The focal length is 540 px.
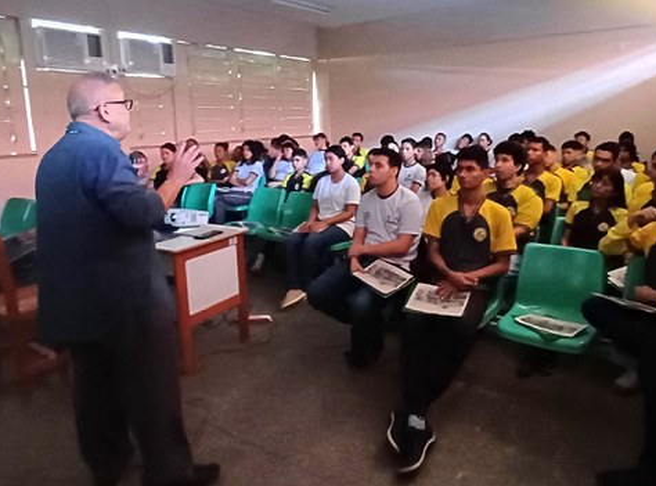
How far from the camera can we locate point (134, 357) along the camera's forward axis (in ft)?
6.17

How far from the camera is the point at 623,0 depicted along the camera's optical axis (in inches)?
273

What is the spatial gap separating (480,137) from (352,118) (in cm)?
254

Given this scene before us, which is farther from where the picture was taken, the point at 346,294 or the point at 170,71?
the point at 170,71

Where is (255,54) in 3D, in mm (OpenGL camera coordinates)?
(-1085, 2842, -8325)

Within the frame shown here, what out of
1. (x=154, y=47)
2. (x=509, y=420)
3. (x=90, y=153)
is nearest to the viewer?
(x=90, y=153)

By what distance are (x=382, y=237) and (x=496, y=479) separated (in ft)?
5.07

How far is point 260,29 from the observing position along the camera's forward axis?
8.35 metres

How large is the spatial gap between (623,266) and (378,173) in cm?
144

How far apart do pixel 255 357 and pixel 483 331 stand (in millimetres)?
1390

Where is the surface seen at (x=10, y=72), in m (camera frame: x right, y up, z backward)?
(-3.11, 1.66, -5.53)

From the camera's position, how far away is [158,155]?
23.0 ft

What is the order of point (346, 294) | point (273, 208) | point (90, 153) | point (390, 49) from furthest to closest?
point (390, 49), point (273, 208), point (346, 294), point (90, 153)

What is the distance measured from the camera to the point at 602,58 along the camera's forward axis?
288 inches

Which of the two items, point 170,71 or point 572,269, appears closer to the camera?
point 572,269

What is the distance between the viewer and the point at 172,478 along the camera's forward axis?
6.49ft

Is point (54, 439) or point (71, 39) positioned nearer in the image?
point (54, 439)

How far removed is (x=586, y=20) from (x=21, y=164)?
23.6 feet

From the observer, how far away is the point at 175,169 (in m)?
1.92

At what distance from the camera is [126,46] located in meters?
6.51

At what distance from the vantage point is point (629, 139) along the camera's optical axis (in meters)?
6.48

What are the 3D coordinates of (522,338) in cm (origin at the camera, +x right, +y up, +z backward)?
(89, -44, -240)

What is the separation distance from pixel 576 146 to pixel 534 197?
225cm
